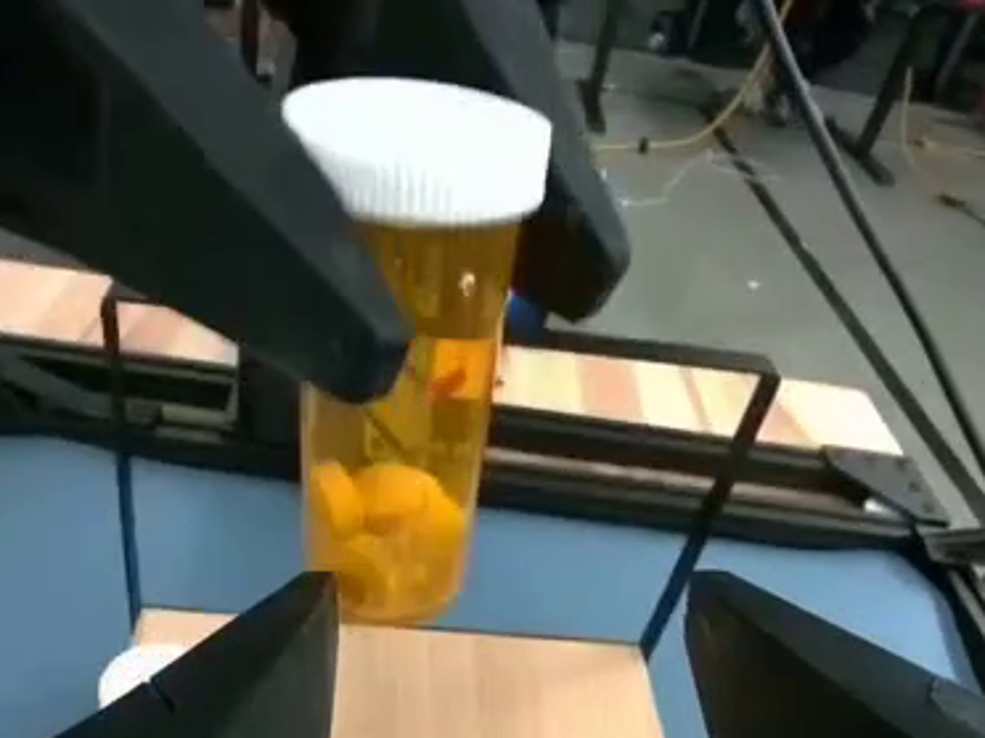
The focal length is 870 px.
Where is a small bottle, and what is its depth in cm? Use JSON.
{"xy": [432, 149], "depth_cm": 7.4}
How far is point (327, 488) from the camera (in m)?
0.100
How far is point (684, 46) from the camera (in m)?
3.883
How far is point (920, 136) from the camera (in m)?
3.890
